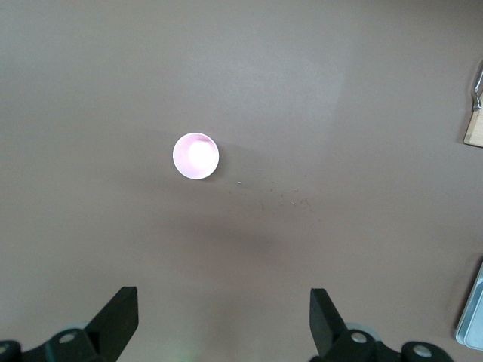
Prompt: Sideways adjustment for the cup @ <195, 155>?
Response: left: 8 centimetres

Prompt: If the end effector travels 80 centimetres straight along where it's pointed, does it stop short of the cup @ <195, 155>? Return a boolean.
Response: false

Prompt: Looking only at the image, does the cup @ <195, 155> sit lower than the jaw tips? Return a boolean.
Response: false

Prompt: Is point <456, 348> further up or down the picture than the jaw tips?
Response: down

